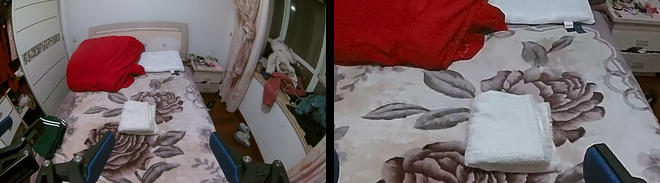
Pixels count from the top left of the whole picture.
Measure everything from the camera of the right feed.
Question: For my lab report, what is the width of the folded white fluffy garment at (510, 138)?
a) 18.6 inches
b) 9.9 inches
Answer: b

